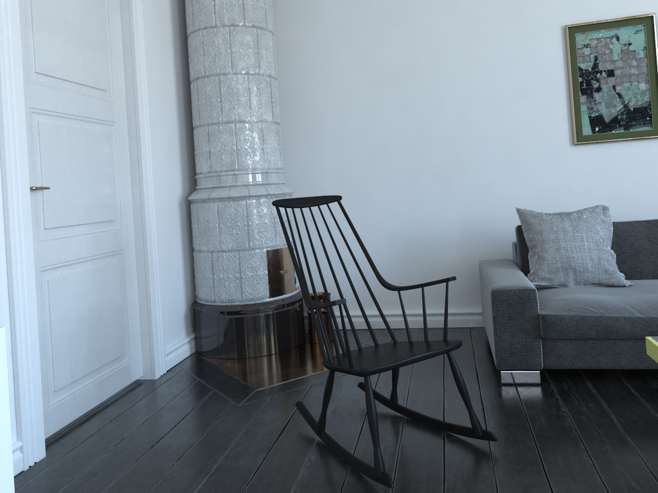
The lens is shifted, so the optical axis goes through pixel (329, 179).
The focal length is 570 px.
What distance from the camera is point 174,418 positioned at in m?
2.67

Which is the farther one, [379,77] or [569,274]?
[379,77]

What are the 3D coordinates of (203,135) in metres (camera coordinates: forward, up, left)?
(3.73, 0.29, 0.83)

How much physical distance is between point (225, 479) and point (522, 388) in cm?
149

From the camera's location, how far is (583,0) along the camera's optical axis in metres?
3.81

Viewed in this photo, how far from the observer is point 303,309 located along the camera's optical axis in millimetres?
3952

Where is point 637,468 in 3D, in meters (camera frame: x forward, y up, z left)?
(1.96, -1.00, -1.07)

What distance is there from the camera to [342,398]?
9.16ft

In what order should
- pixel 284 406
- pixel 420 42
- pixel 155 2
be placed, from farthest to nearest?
pixel 420 42, pixel 155 2, pixel 284 406

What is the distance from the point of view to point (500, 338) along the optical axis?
2810 mm

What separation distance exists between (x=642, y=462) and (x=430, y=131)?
2.45 metres

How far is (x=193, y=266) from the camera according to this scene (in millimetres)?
3915

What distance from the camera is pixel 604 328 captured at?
2.68 metres

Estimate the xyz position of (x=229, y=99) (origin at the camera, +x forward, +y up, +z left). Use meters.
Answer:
(3.66, 0.51, 0.64)

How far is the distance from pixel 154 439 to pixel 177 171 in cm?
178

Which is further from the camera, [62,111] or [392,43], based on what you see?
[392,43]

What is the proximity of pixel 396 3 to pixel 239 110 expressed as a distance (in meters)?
1.40

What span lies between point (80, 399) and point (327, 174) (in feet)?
7.10

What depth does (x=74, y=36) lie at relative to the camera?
2877 millimetres

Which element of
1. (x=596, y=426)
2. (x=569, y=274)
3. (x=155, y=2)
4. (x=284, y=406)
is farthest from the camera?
(x=155, y=2)

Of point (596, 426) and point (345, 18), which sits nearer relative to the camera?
point (596, 426)

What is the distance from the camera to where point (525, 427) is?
7.63ft

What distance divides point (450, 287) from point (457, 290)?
0.18 ft
